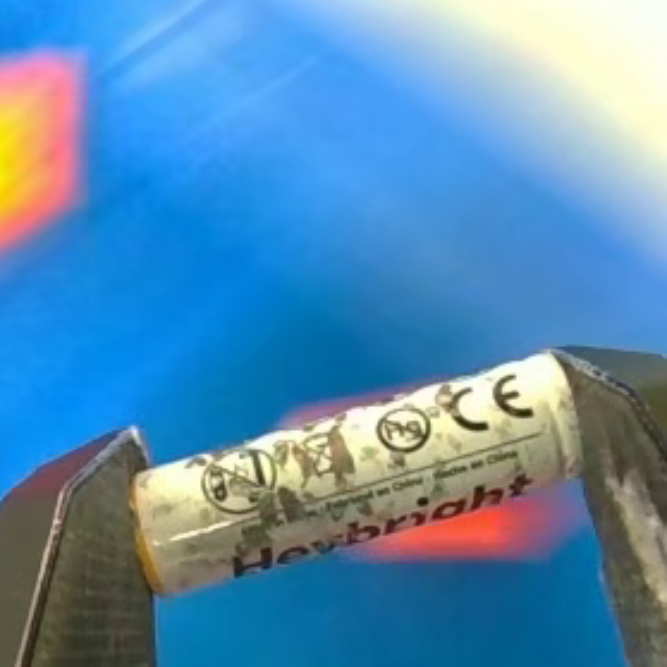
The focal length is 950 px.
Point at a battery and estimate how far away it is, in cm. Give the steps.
Location: (445, 450)
Opposite edges: (339, 414), (373, 539)
Apparent size = √((373 - 339)² + (539 - 414)²) = 130 px
Actual size ≈ 1.3 cm
Distance from the camera = focal length · actual size / apparent size = 950 · 1.3 / 130 = 9.5 cm
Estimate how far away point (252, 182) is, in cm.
19.4
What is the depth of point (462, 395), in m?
0.10
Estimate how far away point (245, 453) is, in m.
0.10
